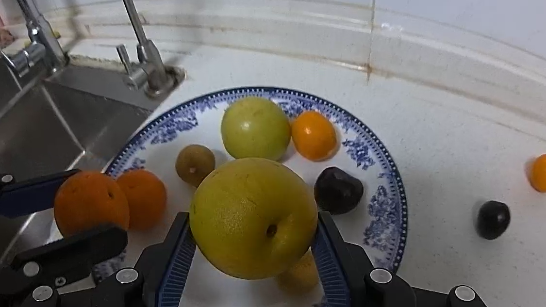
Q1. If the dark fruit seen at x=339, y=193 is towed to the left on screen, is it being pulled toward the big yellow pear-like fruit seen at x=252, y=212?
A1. yes

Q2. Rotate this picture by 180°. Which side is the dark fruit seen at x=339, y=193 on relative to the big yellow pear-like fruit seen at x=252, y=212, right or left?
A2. left

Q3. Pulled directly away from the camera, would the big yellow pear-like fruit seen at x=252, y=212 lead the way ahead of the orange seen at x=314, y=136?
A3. no

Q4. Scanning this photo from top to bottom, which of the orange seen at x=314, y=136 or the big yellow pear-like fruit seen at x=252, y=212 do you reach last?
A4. the big yellow pear-like fruit

